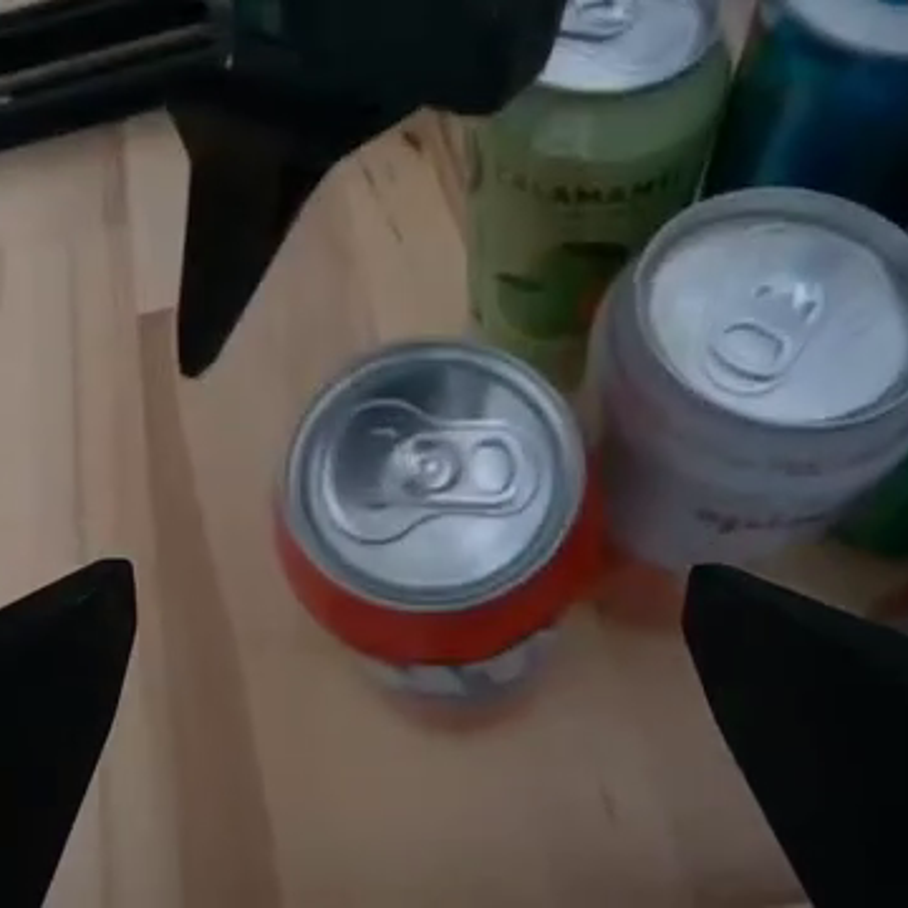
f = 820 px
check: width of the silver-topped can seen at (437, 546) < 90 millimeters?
Yep

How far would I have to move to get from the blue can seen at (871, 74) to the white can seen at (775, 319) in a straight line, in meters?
Approx. 0.062 meters

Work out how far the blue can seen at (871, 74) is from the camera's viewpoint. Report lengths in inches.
Approx. 6.6 inches

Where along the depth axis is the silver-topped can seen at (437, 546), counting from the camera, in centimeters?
Approx. 14.9 centimeters

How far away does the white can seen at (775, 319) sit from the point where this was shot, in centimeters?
Approx. 15.1 centimeters

